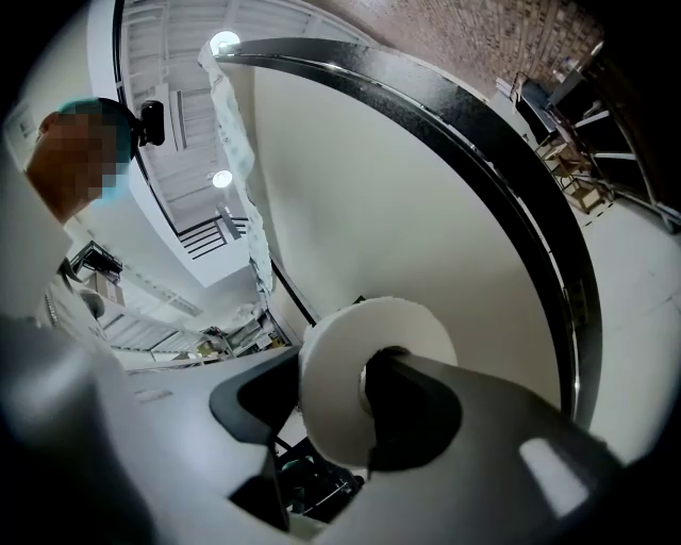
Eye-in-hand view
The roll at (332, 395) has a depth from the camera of 7 centimetres.
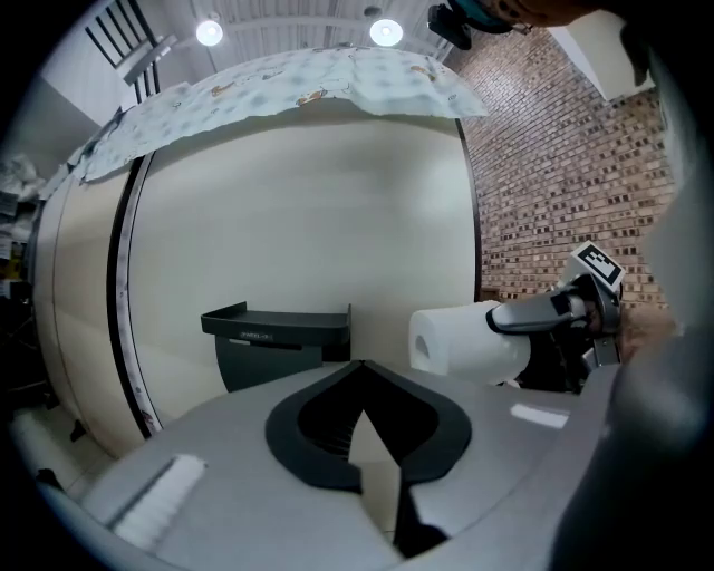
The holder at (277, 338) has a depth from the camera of 15 centimetres.
